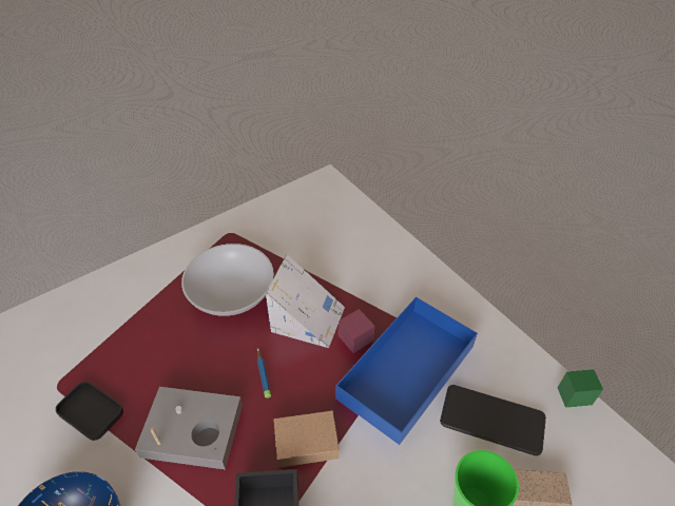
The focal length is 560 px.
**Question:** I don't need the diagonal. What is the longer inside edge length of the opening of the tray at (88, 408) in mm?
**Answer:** approx. 87 millimeters

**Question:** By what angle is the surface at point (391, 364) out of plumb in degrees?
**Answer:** approx. 90 degrees

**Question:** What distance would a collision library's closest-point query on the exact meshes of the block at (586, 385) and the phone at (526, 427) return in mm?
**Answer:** approx. 39 millimeters

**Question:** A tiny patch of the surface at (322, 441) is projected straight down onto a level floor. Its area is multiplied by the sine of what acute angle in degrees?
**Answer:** approx. 90 degrees

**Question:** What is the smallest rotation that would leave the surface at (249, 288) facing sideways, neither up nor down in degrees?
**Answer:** approx. 86 degrees

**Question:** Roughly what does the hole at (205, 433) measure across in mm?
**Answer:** approx. 40 millimeters

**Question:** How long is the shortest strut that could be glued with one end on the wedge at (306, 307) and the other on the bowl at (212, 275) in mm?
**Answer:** approx. 22 millimeters

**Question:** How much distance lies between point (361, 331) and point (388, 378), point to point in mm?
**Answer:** approx. 87 millimeters

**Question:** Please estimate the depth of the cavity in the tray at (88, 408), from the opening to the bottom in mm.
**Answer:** approx. 8 millimeters

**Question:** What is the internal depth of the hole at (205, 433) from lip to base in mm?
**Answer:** approx. 26 millimeters

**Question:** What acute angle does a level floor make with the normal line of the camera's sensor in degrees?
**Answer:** approx. 47 degrees

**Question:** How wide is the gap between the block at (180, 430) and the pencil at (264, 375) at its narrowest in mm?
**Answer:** approx. 36 millimeters

